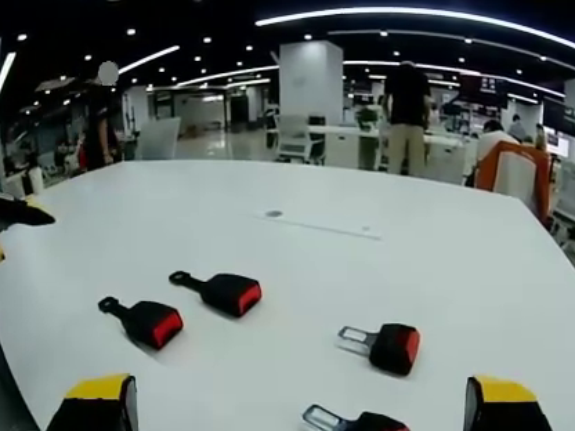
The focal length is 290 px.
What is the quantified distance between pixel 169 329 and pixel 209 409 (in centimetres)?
11.3

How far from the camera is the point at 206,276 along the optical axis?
1.440 feet

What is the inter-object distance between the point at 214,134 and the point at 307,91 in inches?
91.94

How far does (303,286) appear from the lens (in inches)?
16.17

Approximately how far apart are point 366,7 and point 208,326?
16.408 feet

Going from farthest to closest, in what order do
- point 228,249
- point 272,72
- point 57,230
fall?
point 272,72, point 57,230, point 228,249

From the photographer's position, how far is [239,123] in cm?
628.0

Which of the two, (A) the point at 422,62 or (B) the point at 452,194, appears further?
(A) the point at 422,62

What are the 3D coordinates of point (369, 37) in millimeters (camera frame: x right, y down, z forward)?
(1609, -3621, 4933)

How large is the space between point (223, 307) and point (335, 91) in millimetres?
5463

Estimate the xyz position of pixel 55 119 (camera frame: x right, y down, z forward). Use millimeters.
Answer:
(-5014, -2313, 4666)

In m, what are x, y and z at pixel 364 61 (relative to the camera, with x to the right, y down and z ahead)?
(1.641, -3.420, 5.626)

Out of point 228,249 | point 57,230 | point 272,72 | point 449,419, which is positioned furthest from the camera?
point 272,72

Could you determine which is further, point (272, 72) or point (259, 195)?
point (272, 72)

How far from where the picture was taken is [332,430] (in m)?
0.192

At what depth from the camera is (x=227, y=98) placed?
6.311m

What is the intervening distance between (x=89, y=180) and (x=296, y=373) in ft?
5.486

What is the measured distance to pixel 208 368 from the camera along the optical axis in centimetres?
26.7

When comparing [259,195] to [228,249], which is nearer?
[228,249]

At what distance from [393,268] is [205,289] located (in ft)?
0.966

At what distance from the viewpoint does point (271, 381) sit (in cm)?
25.2

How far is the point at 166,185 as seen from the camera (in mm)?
1051

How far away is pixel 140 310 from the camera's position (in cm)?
31.5
